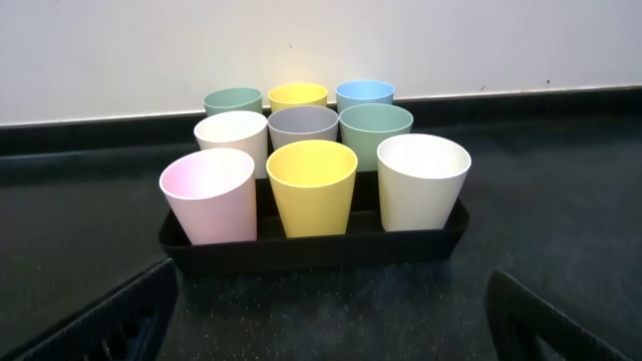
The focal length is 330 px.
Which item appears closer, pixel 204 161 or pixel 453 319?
pixel 453 319

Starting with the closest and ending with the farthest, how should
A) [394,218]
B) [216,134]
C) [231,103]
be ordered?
[394,218] < [216,134] < [231,103]

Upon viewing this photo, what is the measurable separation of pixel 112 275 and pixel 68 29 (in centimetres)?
35.8

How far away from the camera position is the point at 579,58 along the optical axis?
1.644 ft

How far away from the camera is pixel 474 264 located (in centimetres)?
29.0

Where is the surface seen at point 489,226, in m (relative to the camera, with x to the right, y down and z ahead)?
(0.177, 0.046, 0.329)

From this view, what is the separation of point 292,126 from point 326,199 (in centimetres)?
14.9

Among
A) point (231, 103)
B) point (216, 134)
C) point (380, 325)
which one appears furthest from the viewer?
point (231, 103)

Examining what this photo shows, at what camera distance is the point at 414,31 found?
0.47 m

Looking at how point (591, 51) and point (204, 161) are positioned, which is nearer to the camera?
point (204, 161)

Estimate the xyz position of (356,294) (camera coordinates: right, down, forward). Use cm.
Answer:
(3.4, 9.3, 26.8)

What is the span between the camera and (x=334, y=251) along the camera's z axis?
0.28 meters

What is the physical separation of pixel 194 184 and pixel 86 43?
0.32m

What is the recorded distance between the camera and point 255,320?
25.2cm

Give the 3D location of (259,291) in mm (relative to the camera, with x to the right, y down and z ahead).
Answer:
(-47, 93, 275)

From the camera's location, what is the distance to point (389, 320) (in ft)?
0.81

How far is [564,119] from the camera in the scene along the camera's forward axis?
54.2 cm

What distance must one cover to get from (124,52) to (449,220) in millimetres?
479

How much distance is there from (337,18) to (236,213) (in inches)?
12.93

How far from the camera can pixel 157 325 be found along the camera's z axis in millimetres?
89

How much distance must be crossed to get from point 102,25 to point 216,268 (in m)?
0.38

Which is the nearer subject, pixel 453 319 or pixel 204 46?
pixel 453 319

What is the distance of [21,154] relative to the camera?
1.645 feet
